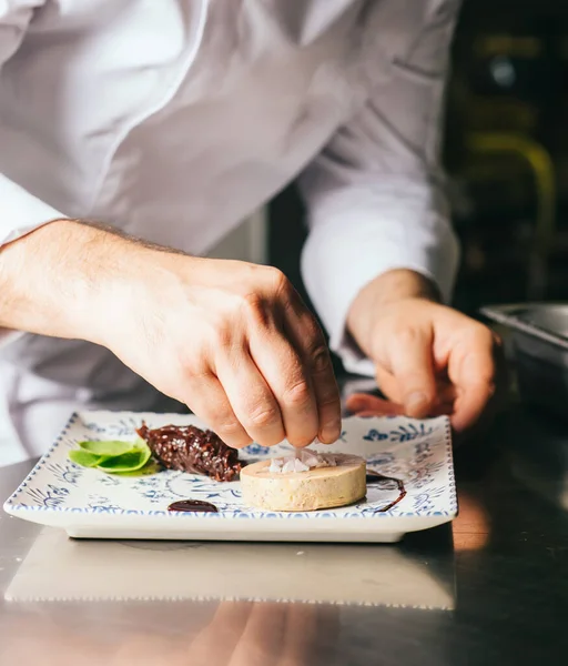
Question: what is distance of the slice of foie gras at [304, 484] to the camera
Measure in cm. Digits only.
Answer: 84.7

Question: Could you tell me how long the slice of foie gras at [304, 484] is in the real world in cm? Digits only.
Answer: 6.9

